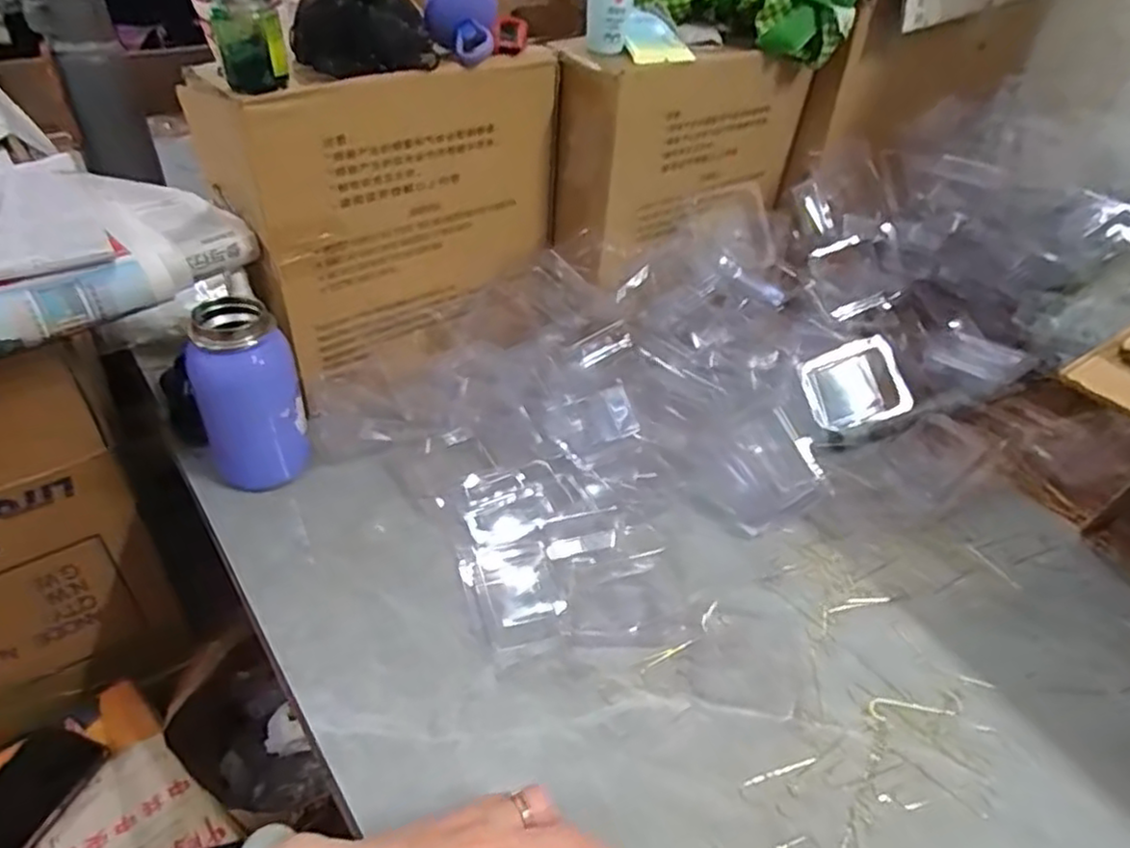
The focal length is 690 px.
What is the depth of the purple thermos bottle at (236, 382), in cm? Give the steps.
Endpoints: (219, 297), (268, 490)
Actual span: about 15.5 cm
Span in pixels = sqrt((268 - 219)^2 + (490 - 297)^2) = 199 px
Depth = focal length * actual span / span in pixels = 690 * 15.5 / 199 = 53.7 cm
